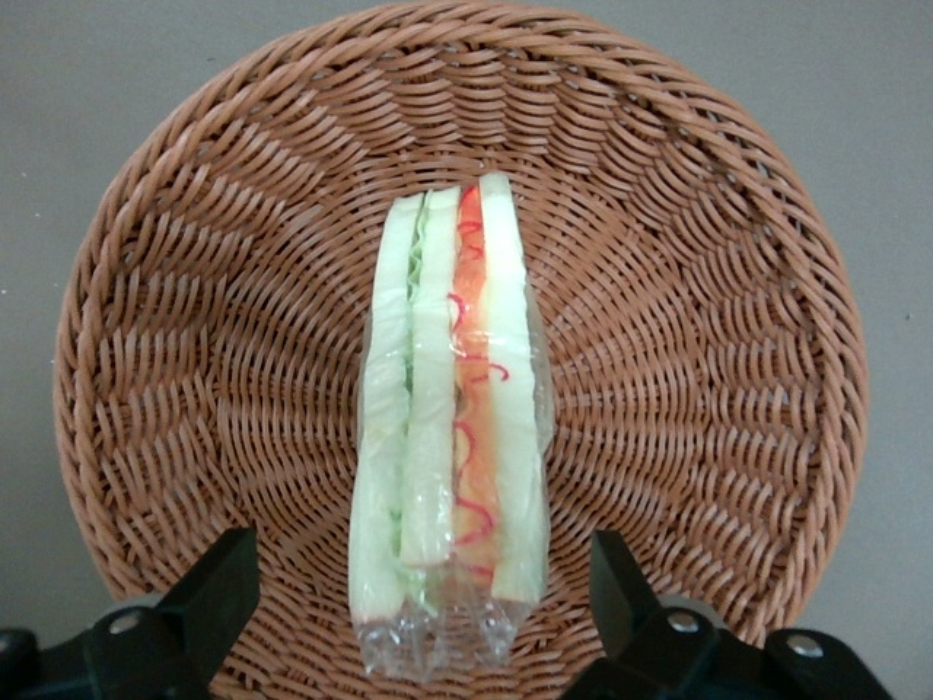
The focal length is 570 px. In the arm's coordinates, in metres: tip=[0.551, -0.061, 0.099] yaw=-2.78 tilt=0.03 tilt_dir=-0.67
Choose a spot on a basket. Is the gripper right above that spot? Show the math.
Basket: at (188, 363)
Where the gripper would land: (428, 538)
Offset right in the image ≈ -0.109 m
Offset up in the image ≈ 0.039 m
Image right, in the arm's axes = (cos(yaw), sin(yaw)) = (cos(-2.78), sin(-2.78)) = (-0.935, -0.354)
Image up, in the arm's axes = (-sin(yaw), cos(yaw)) = (0.354, -0.935)
Move = offset right * image right + offset up * image up = -0.109 * (-0.935, -0.354) + 0.039 * (0.354, -0.935) = (0.116, 0.002) m
Goal = tip + move = (0.551, -0.061) + (0.116, 0.002) = (0.667, -0.059) m
Length of the move = sqrt(0.116^2 + 0.002^2) = 0.116 m
Lined up (within 0.02 m)? 0.116 >= 0.02, so no
